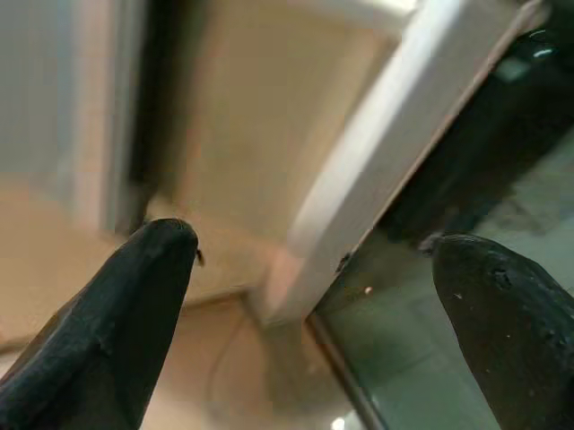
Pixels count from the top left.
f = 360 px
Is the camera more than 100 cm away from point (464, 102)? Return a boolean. False
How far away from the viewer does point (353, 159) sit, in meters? 0.678
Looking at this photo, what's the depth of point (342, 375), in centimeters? 93.0
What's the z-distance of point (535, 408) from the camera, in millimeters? 66
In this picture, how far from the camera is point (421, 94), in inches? 22.8
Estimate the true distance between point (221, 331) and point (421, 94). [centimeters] 70.6
